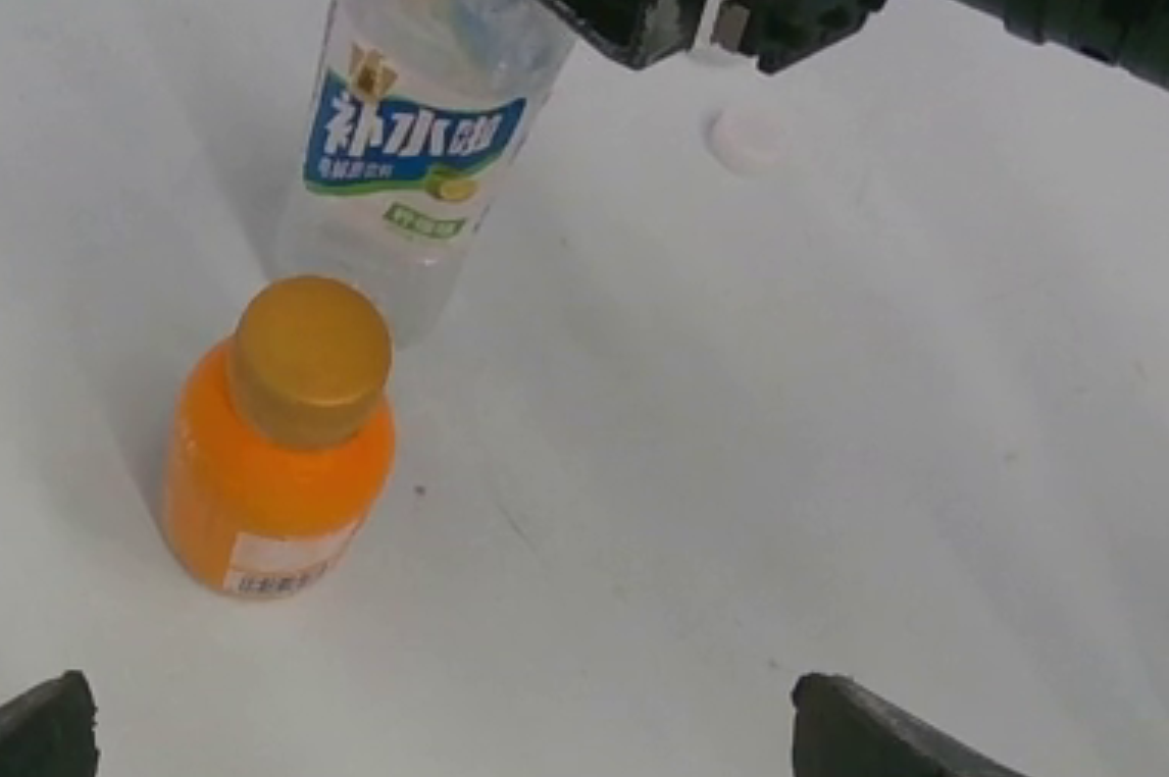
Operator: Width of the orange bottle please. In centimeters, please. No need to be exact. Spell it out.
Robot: Six centimetres.
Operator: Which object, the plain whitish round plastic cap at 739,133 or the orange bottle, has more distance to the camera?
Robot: The plain whitish round plastic cap.
